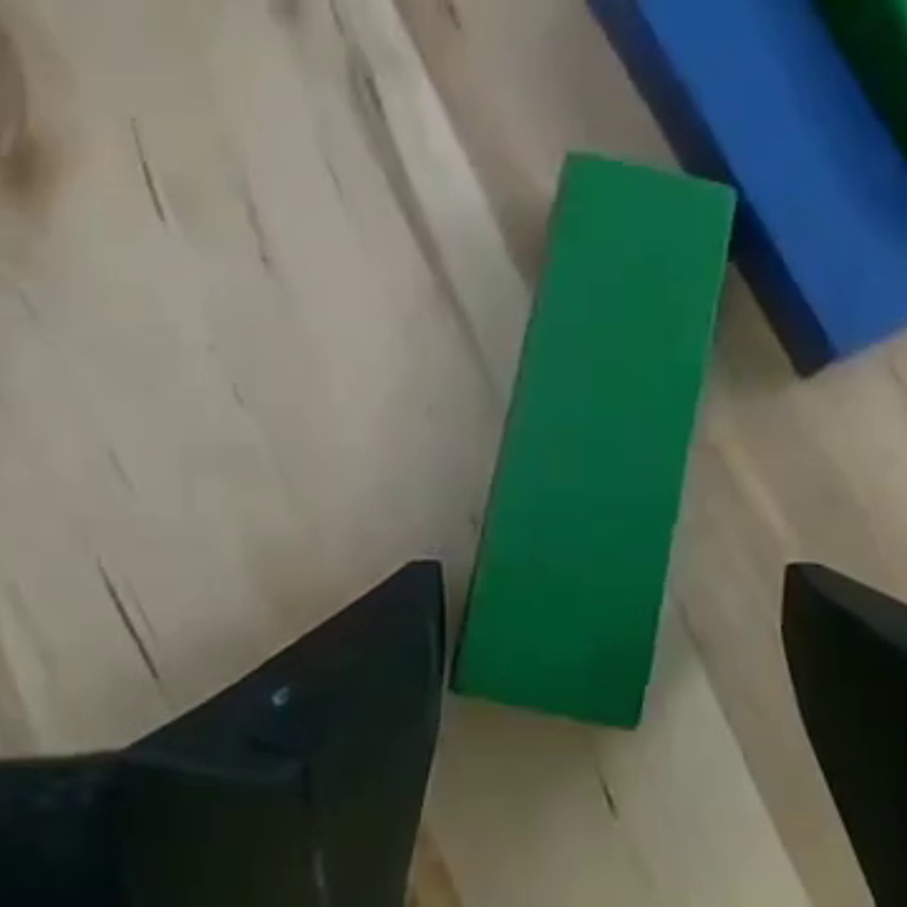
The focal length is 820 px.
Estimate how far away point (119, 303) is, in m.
0.12
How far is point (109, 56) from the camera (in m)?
0.12
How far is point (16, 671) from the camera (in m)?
0.11
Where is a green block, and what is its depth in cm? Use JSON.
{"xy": [568, 593], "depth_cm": 10.4}
